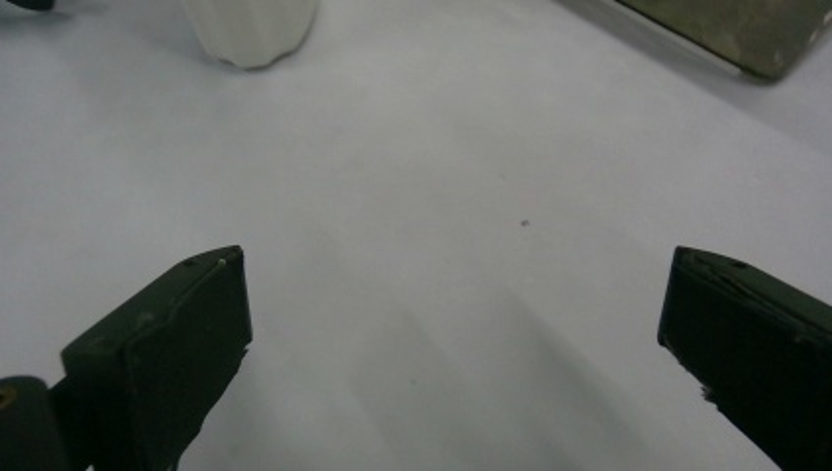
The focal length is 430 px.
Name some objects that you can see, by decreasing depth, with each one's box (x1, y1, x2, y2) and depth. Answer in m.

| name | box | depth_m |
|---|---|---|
| black object | [659, 247, 832, 471] | 0.072 |
| black object | [0, 247, 251, 471] | 0.064 |

